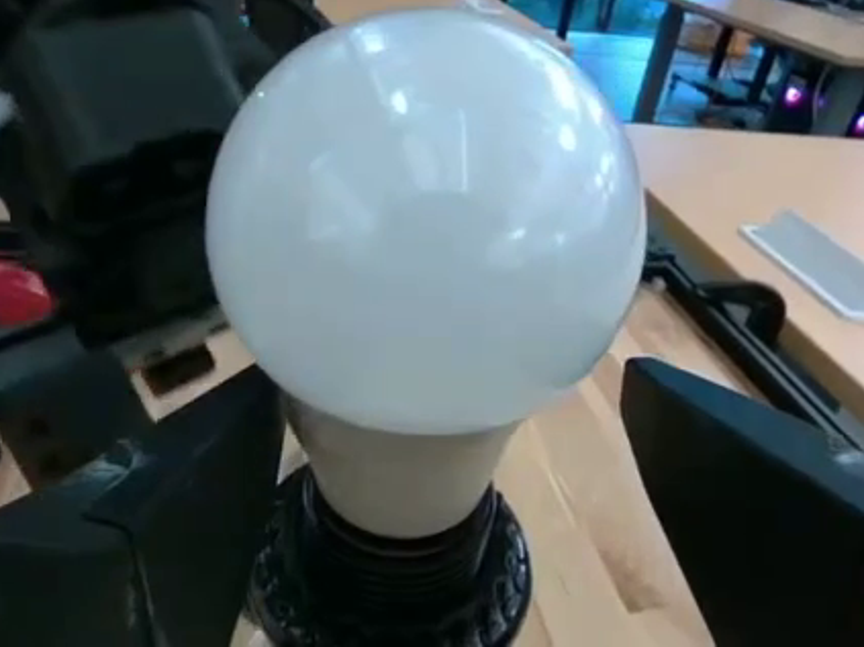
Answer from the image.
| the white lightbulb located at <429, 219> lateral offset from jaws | 0.9 cm left |
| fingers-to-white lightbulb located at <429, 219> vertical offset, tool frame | 3.5 cm up |
